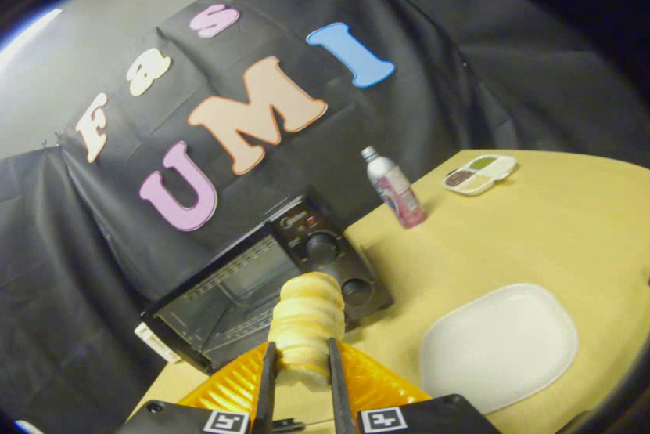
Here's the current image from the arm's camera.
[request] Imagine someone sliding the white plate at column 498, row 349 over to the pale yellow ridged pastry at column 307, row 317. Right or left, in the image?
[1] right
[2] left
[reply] 2
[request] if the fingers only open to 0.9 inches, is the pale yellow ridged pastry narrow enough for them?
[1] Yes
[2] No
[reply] 2
